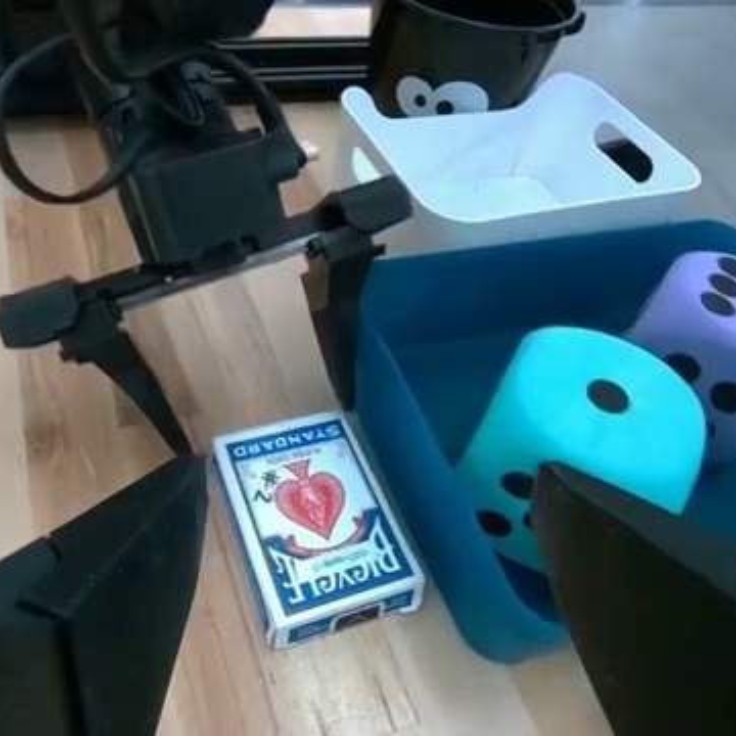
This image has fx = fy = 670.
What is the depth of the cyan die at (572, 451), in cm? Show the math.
Real size ~ 8.1 cm
Edge pixels: (487, 409), (684, 507)
Size in pixels = sqrt((684 - 487)**2 + (507 - 409)**2) = 220 px
Depth = focal length * real size / size in pixels = 670 * 8.1 / 220 = 24.7 cm
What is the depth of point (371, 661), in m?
0.270
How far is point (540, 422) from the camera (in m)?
0.255
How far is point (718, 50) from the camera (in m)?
3.179
